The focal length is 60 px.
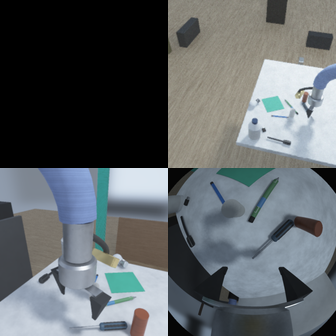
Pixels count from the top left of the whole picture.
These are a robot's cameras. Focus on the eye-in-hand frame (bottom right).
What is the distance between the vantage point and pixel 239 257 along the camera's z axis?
17.9 cm

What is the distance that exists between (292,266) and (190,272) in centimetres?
65.3

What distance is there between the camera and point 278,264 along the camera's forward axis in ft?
0.628

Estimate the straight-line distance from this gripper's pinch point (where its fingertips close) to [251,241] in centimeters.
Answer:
7.0

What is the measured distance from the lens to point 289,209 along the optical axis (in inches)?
4.09

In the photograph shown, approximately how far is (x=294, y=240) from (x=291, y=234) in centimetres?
2.2

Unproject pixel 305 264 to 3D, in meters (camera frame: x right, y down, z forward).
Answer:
(0.218, 0.051, 0.192)

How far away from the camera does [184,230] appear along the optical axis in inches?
4.49

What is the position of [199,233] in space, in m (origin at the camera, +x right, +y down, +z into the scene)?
(-0.157, -0.056, 0.139)

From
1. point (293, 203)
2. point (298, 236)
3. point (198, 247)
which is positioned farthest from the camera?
point (198, 247)

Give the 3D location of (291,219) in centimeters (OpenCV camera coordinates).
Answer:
(9.2, -7.7, 11.6)

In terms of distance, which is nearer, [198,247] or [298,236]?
[298,236]

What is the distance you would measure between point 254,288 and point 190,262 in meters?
0.528

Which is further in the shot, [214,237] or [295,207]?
[214,237]

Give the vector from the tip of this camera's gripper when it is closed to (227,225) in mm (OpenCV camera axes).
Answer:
(-60, -89, 26)

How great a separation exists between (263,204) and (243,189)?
0.182 feet

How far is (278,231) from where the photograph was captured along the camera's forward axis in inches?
4.80

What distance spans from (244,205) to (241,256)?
0.424 ft

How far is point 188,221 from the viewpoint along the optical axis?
114 millimetres

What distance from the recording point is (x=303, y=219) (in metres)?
0.086

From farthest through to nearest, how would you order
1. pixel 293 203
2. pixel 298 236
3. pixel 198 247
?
pixel 198 247
pixel 298 236
pixel 293 203

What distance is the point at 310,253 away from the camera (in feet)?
0.536

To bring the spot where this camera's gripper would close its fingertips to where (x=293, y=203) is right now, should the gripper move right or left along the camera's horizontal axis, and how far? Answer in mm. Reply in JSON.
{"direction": "right", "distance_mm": 92}

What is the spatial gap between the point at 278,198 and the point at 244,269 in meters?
0.222

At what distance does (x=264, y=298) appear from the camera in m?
0.351

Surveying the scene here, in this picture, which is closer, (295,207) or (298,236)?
(295,207)
